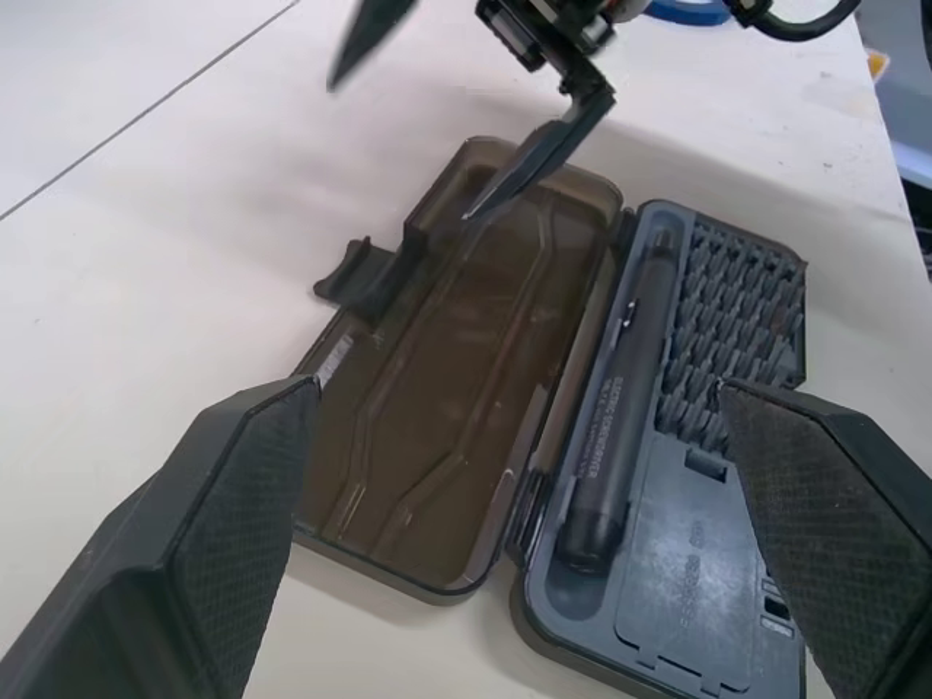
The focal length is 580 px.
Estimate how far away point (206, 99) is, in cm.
27.8
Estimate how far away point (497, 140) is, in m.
0.283
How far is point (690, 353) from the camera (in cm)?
20.8
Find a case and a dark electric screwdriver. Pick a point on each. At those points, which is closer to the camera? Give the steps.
Case: at (460, 357), depth ≈ 20.3 cm
Dark electric screwdriver: at (590, 538), depth ≈ 15.8 cm
Depths: 15.8 < 20.3
Answer: dark electric screwdriver
